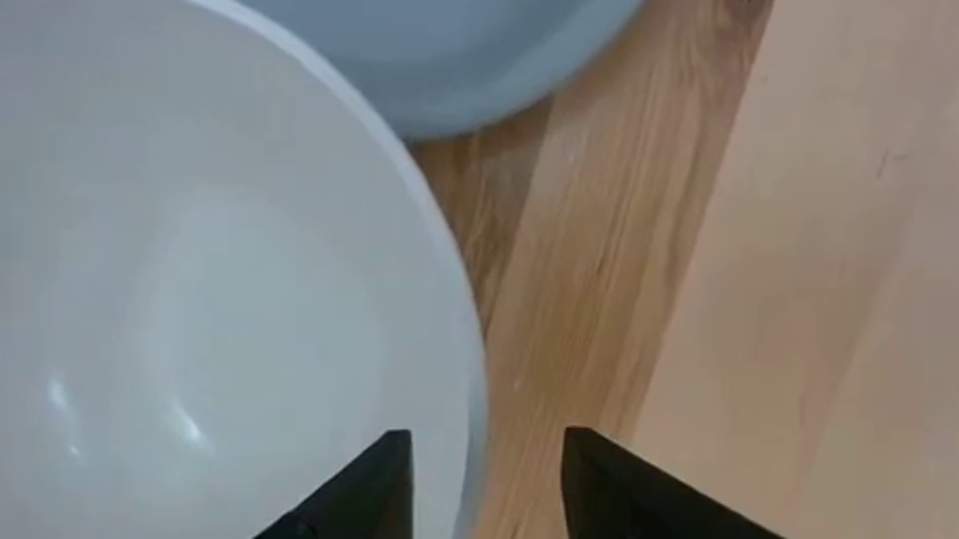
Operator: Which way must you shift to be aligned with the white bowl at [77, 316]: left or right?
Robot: left
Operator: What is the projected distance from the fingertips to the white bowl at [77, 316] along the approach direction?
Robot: approximately 0.061m
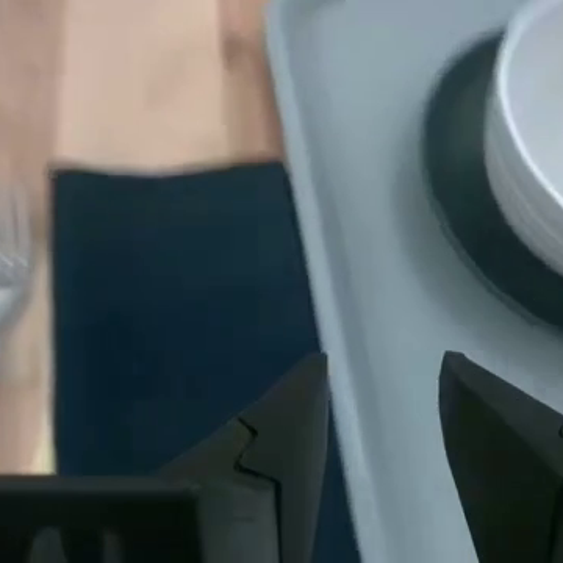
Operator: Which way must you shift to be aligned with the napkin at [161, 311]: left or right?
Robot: left
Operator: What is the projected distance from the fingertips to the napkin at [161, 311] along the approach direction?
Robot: approximately 0.110m
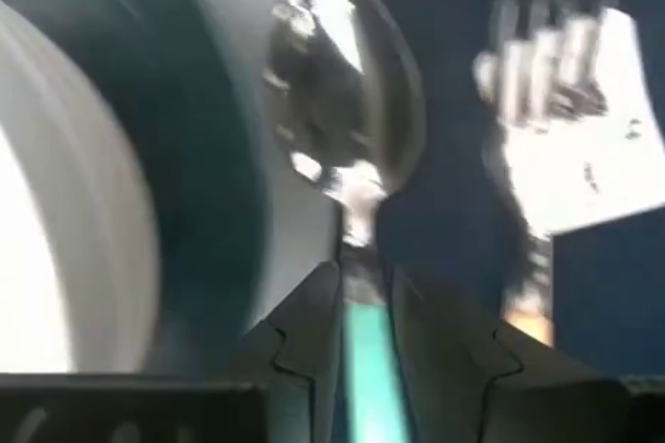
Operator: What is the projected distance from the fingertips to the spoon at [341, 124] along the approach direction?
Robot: approximately 0.020m
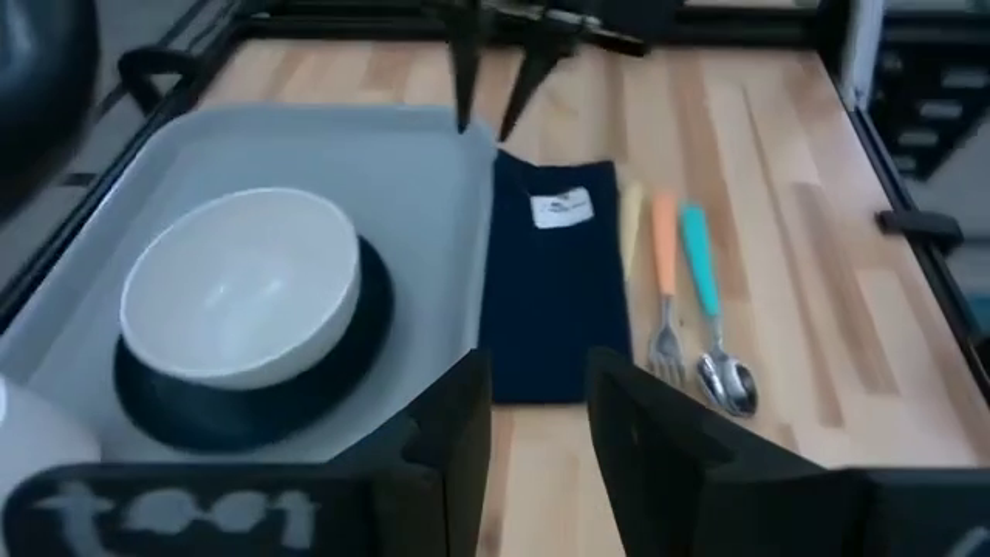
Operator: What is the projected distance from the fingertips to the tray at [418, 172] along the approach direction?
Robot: approximately 0.399m
